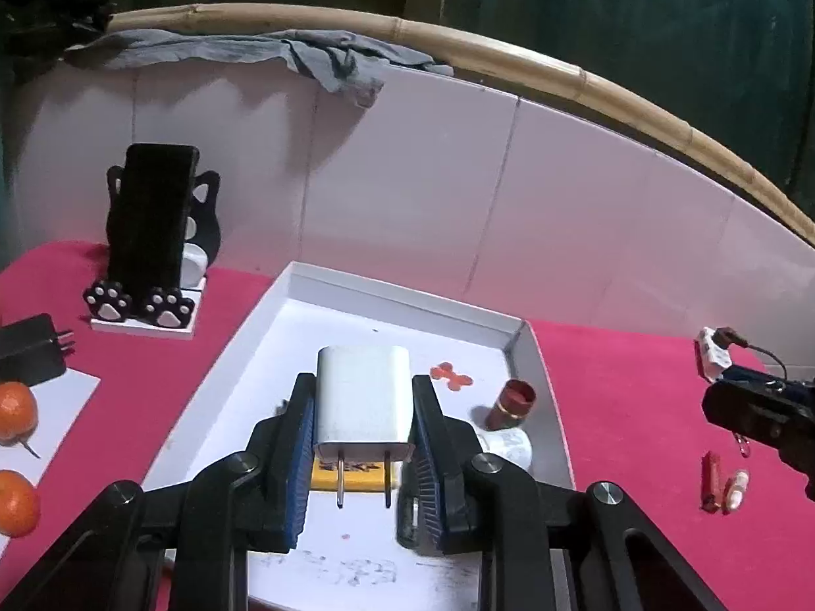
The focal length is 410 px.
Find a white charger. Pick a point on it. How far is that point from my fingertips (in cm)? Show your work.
Where the fingertips would meet: pixel (359, 396), depth ≈ 13.1 cm
White charger: pixel (363, 407), depth ≈ 9.8 cm
Forward = object depth − fingertip depth = 9.8 − 13.1 = -3.3 cm
Right of the fingertips ≈ 0.1 cm
Down from the fingertips ≈ -0.6 cm
Straight-line distance = √(forward² + right² + down²) = √((-3.3)² + 0.1² + (-0.6)²) = 3.4 cm
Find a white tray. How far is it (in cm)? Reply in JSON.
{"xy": [260, 314], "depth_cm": 33.3}
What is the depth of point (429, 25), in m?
0.346
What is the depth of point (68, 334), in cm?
26.4
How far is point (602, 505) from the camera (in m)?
0.060
